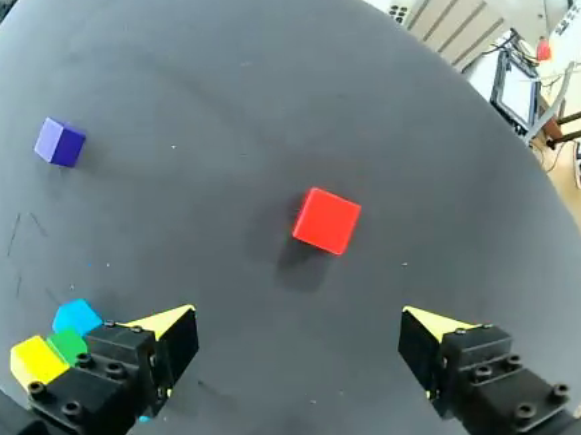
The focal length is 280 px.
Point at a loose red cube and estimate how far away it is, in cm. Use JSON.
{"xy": [325, 218], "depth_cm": 15.7}
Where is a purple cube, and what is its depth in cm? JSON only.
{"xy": [58, 142], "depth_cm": 15.3}
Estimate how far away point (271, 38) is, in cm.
18.9
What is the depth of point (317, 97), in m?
0.188
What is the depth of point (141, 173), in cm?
18.4
